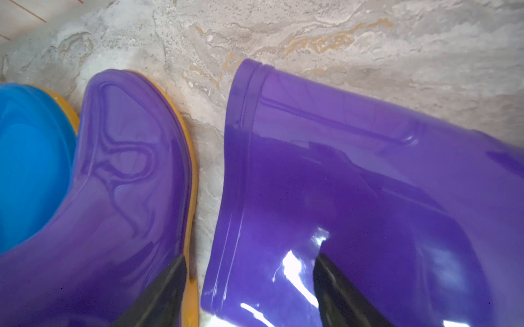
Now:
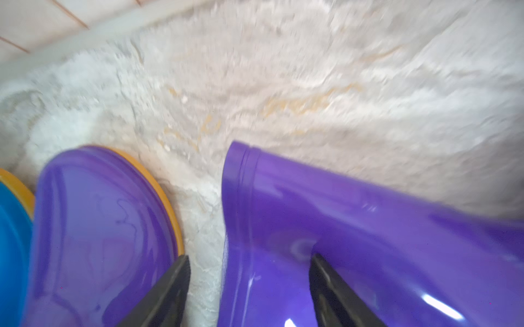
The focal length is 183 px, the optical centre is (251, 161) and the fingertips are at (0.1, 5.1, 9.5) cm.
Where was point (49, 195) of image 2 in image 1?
[92, 107]
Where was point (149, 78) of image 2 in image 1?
[180, 18]
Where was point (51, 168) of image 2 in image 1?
[95, 86]
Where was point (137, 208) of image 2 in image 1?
[163, 131]
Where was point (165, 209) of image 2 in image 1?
[185, 138]
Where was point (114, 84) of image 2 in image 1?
[150, 25]
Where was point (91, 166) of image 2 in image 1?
[127, 87]
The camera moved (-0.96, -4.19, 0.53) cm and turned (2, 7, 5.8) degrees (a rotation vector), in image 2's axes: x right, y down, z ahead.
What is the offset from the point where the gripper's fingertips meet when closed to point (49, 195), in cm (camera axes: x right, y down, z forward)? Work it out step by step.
Same point in image 1: (92, 107)
Lens distortion: small, but non-square pixels can throw off triangulation
Estimated depth: about 12.4 cm
Right of the camera = (x - centre x) * depth / focal length = (49 - 251) * 12.4 / 183 = -13.7 cm
Down from the camera = (y - centre y) * depth / focal length = (195 - 161) * 12.4 / 183 = 2.3 cm
Offset = (right, down, depth) - fingertips = (-13.7, 2.3, 12.4) - (0.1, 5.1, 9.5) = (-13.8, -2.8, 2.9) cm
Between the fingers? no
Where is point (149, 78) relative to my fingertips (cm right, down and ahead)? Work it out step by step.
Same point in image 1: (180, 18)
Lens distortion: small, but non-square pixels can throw off triangulation
Estimated depth: about 15.5 cm
Right of the camera: about -8.6 cm
Down from the camera: about -6.5 cm
Offset = (right, down, depth) - fingertips = (-8.6, -6.5, 15.5) - (0.1, 5.1, 9.5) = (-8.7, -11.6, 6.0) cm
Between the fingers? no
